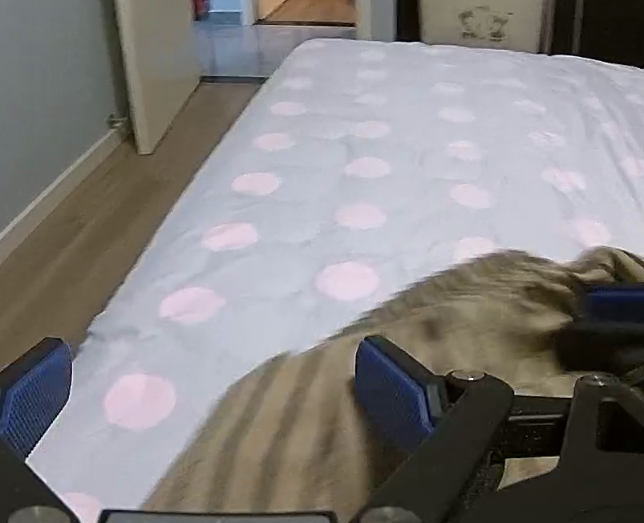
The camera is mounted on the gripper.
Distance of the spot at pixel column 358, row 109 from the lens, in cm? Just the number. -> 120.5
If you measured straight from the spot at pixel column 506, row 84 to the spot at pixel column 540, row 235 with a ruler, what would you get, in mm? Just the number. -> 633
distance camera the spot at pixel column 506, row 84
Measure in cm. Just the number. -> 133.4
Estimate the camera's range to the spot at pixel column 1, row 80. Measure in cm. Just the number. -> 149.1
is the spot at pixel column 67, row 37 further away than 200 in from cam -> No
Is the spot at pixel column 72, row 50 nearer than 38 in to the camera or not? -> No
